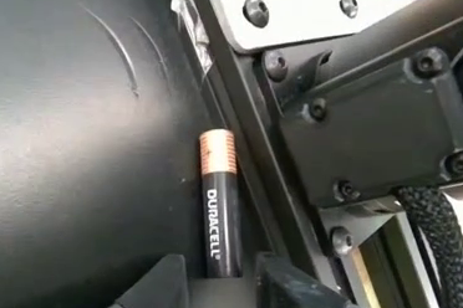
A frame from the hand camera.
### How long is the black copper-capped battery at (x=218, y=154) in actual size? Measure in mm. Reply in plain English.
Tip to tip, the black copper-capped battery at (x=218, y=154) measures about 38 millimeters.

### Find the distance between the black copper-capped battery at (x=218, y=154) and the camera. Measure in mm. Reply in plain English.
The camera's distance to the black copper-capped battery at (x=218, y=154) comes out to 105 millimeters.

